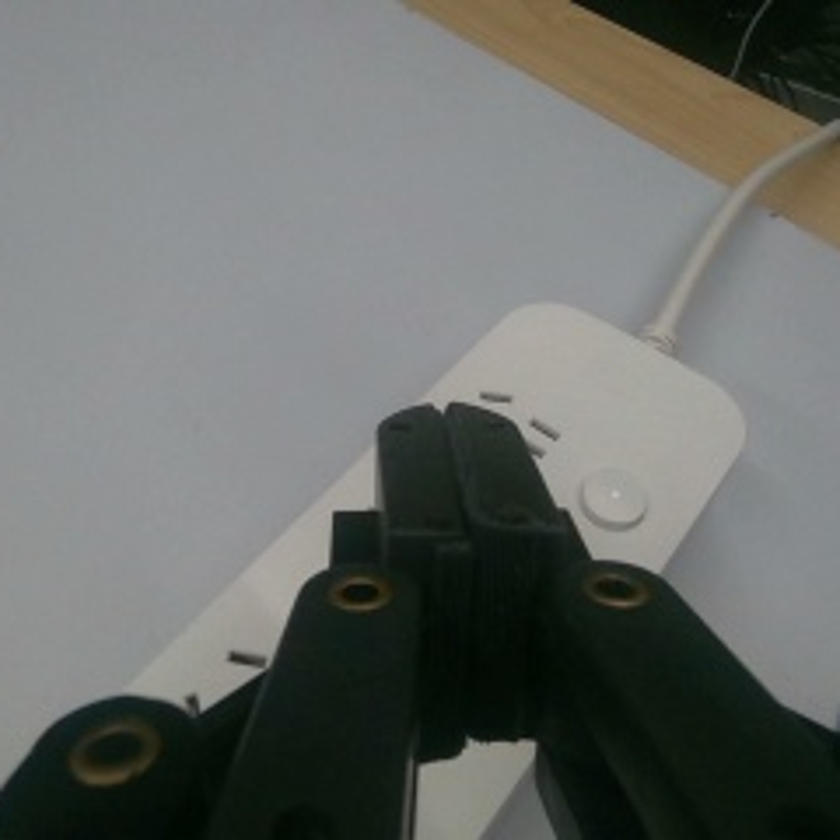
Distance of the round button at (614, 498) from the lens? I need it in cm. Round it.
17 cm
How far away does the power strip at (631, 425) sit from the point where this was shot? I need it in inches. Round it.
7 in
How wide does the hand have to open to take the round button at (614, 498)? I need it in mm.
14 mm
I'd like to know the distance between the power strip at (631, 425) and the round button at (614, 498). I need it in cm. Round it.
2 cm
